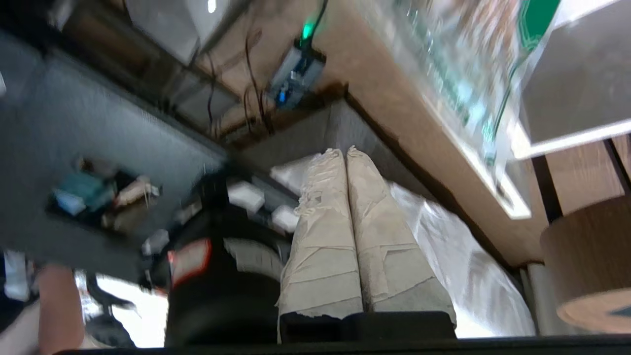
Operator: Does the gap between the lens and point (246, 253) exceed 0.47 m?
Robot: no
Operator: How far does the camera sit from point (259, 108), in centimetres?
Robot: Estimated at 112.4 cm.
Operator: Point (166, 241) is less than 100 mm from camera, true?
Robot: no
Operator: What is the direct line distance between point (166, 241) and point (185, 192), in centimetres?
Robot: Looks like 4.9 cm.
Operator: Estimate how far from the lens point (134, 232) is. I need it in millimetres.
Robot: Maybe 242 mm.
